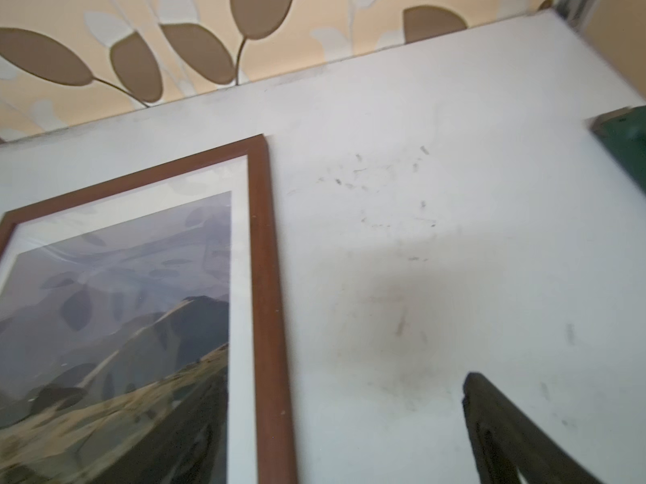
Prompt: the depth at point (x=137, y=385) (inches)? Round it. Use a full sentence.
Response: Point (x=137, y=385) appears at a camera distance of 9 in.

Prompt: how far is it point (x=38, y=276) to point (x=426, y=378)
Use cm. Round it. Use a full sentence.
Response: The estimated distance from point (x=426, y=378) to point (x=38, y=276) is 41 cm.

